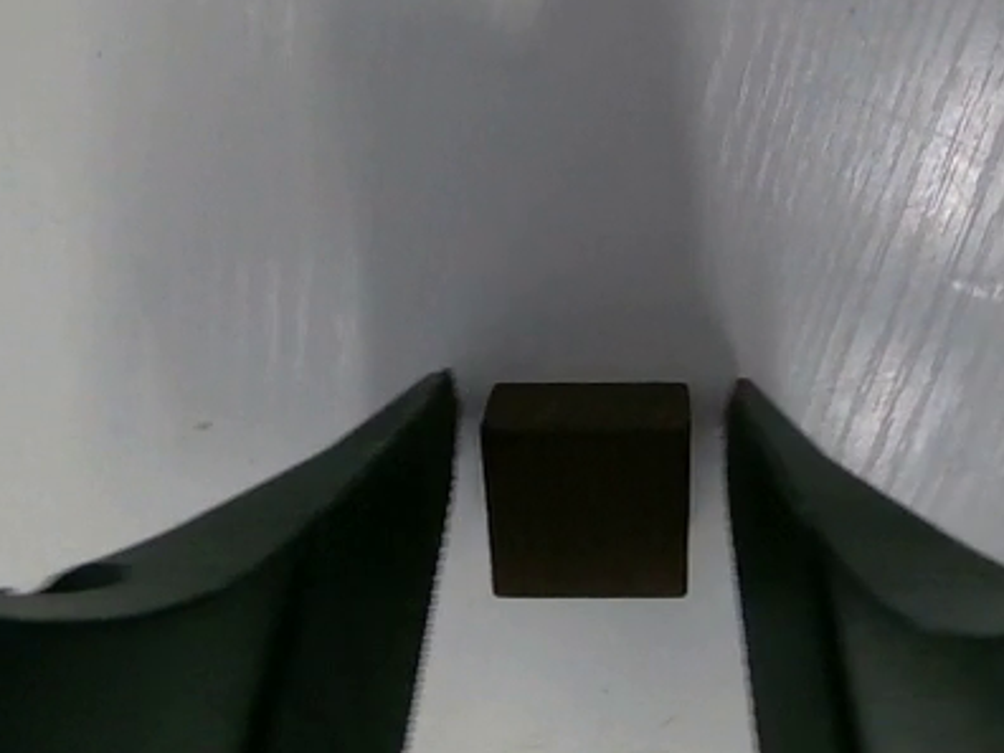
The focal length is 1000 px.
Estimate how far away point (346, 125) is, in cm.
13.4
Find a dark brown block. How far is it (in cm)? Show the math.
Position in the image: (586, 462)
Opposite edges: (585, 384), (585, 597)
Span in pixels = 597 - 384 = 213 px
Real span ≈ 3.1 cm
Depth = focal length × real span / span in pixels = 1000 × 3.1 / 213 = 14.6 cm
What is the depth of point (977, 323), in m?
0.143
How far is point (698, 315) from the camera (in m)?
0.144
